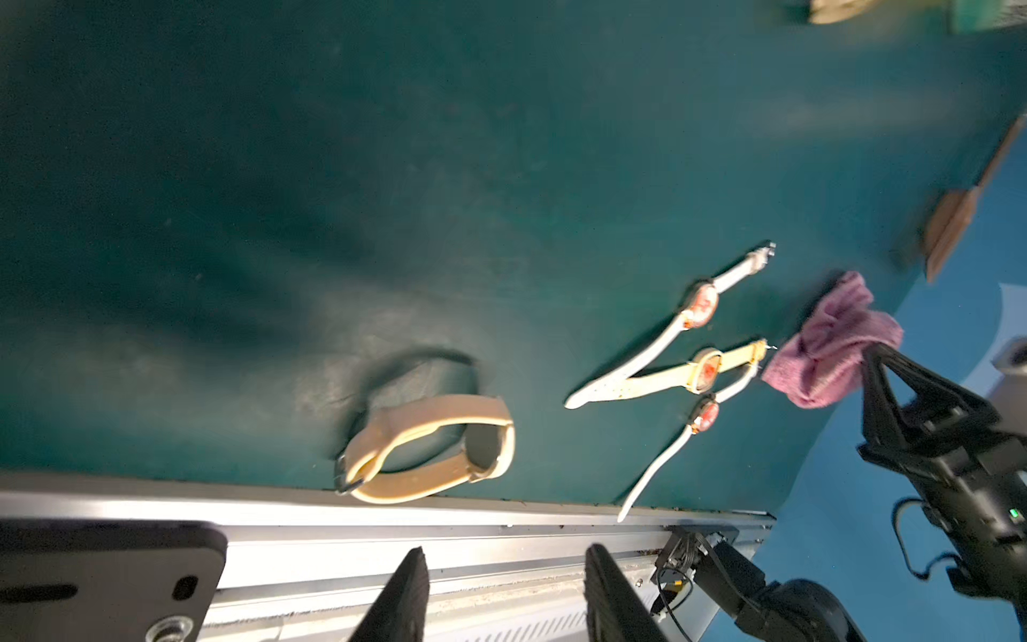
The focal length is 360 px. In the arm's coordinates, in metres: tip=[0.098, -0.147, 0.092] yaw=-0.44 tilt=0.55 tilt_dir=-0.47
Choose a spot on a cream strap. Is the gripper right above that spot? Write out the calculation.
Cream strap: pixel (401, 424)
Spot straight below the gripper: (430, 428)
Offset right in the picture ≈ -0.009 m
Offset up in the picture ≈ 0.003 m
Picture right, in the arm's axes = (cos(yaw), sin(yaw)) = (cos(-0.44), sin(-0.44)) = (0.905, -0.426)
Picture up, in the arm's axes = (-sin(yaw), cos(yaw)) = (0.426, 0.905)
Move = offset right × picture right + offset up × picture up = -0.009 × (0.905, -0.426) + 0.003 × (0.426, 0.905) = (-0.007, 0.007) m
Goal = tip + move = (0.098, -0.147) + (-0.007, 0.007) = (0.091, -0.140) m
Distance to move = √((-0.007)² + 0.007²) = 0.010 m
Lined up (within 0.02 m)? 0.010 < 0.02, so yes
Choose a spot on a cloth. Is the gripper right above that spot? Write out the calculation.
Cloth: pixel (814, 368)
Spot straight below the gripper: (430, 428)
Offset right in the picture ≈ 0.365 m
Offset up in the picture ≈ -0.085 m, ignoring height (the point only appears above the landing spot because of the viewpoint)
Picture right, in the arm's axes = (cos(yaw), sin(yaw)) = (cos(-0.44), sin(-0.44)) = (0.905, -0.426)
Picture up, in the arm's axes = (-sin(yaw), cos(yaw)) = (0.426, 0.905)
Move = offset right × picture right + offset up × picture up = 0.365 × (0.905, -0.426) + (-0.085) × (0.426, 0.905) = (0.294, -0.232) m
Goal = tip + move = (0.098, -0.147) + (0.294, -0.232) = (0.392, -0.379) m
Distance to move = √(0.294² + (-0.232)²) = 0.375 m
Lined up (within 0.02 m)? 0.375 ≥ 0.02, so no
